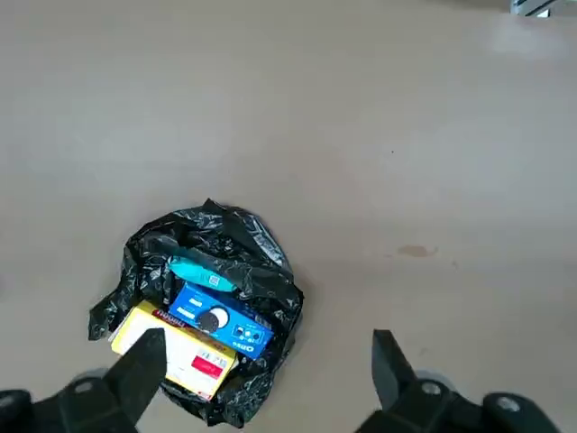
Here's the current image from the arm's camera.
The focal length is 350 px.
**Report fingertip-to-black bag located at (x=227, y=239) range.**
Approximately 40.9 centimeters

